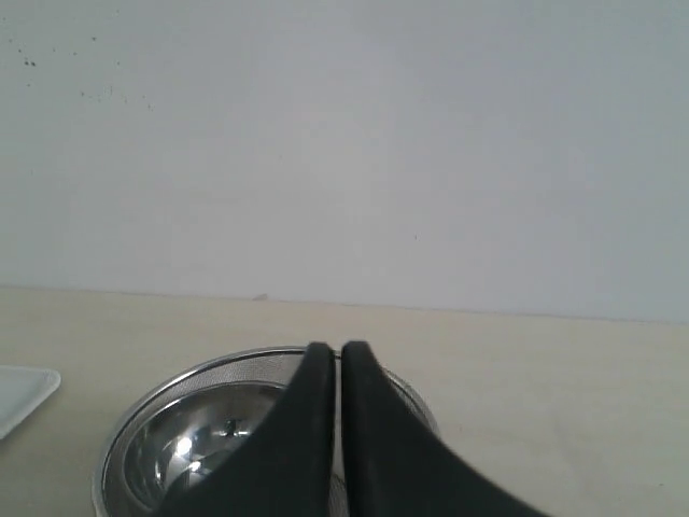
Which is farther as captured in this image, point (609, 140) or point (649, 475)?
point (609, 140)

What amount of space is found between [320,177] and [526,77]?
0.855 feet

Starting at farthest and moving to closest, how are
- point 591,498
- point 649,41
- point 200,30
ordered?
point 200,30, point 649,41, point 591,498

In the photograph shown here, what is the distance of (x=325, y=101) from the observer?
62.6 centimetres

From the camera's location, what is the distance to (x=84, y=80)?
2.193ft

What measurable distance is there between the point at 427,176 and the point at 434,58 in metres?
0.132

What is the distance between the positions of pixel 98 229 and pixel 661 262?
0.717 m

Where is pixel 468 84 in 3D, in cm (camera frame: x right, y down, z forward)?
(14.0, -16.8, 59.2)

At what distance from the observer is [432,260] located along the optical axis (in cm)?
66.8

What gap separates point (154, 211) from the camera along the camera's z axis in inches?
28.00

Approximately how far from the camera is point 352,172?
648mm

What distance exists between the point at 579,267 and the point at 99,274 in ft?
2.101

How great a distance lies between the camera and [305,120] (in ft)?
2.091

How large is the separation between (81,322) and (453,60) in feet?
1.805

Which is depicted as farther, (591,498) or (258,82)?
(258,82)

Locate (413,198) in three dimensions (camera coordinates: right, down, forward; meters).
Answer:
(0.087, -0.045, 0.646)

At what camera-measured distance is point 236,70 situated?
63.2 centimetres

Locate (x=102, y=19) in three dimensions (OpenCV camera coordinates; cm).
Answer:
(-28.7, -25.8, 64.0)

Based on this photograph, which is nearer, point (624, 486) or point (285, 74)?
point (624, 486)

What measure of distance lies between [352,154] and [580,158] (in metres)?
0.259

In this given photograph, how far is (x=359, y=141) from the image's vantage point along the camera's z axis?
635mm

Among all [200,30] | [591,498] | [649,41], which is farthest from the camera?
[200,30]

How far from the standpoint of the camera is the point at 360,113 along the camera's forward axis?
62.4 cm
